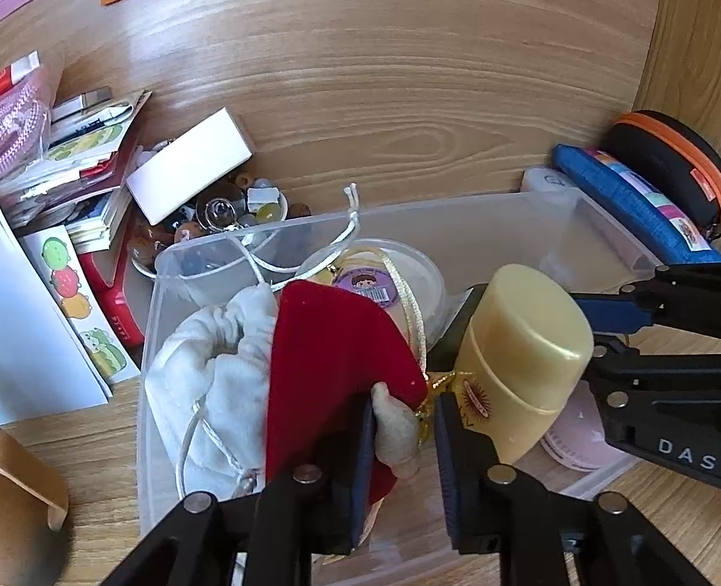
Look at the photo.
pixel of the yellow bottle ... (526, 357)
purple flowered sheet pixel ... purple flowered sheet not visible
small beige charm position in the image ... (398, 422)
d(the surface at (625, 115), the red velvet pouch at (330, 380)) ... 415 millimeters
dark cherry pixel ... no dark cherry visible
